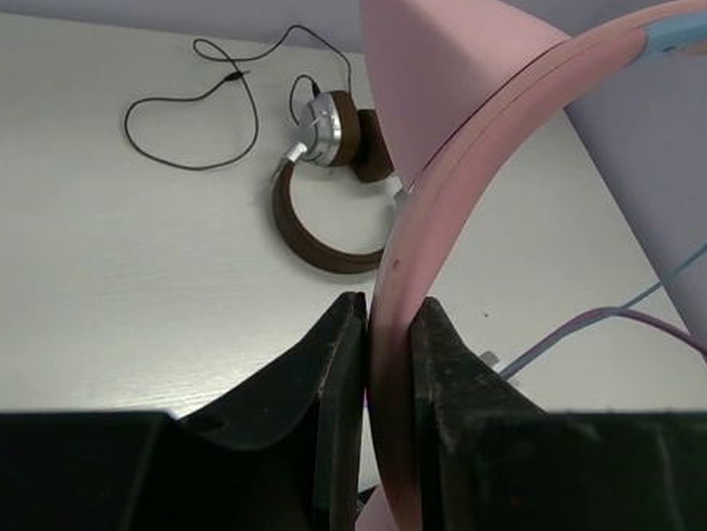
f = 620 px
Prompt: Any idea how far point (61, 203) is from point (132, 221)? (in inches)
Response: 2.2

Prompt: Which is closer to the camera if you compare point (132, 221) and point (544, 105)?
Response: point (544, 105)

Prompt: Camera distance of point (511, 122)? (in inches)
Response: 4.7

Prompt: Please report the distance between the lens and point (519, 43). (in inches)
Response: 4.9

